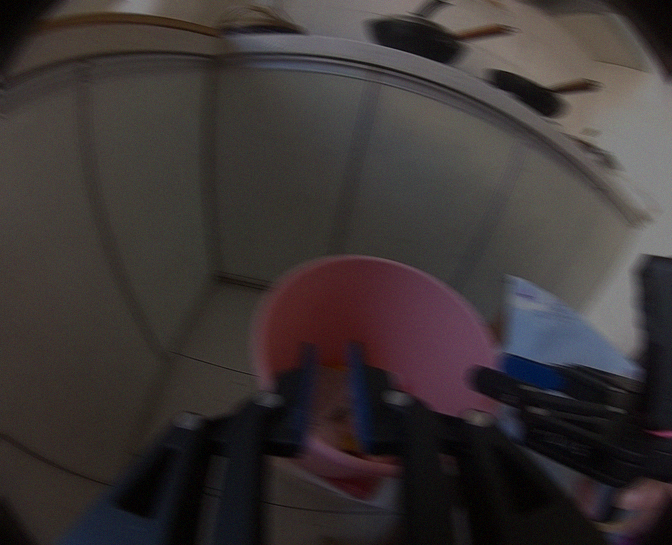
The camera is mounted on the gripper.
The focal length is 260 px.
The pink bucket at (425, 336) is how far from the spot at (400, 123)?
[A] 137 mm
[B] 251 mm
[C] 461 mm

[C] 461 mm

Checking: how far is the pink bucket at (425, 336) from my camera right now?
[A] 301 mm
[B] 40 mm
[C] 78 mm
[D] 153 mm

[A] 301 mm

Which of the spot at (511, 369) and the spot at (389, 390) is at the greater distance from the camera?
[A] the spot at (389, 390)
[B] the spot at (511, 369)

[B] the spot at (511, 369)

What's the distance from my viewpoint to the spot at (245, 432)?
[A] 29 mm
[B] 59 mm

[B] 59 mm

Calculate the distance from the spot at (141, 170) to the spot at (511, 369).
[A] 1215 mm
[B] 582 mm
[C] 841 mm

[B] 582 mm

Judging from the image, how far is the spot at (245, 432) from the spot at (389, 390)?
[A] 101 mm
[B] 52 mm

[B] 52 mm

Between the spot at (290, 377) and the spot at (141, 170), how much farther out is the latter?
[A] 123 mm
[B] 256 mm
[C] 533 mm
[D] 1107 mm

[B] 256 mm

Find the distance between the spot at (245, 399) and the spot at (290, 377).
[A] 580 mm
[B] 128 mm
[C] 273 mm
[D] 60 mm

[A] 580 mm

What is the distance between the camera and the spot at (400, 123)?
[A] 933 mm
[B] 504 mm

[B] 504 mm

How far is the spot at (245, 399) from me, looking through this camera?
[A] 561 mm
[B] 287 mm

[A] 561 mm

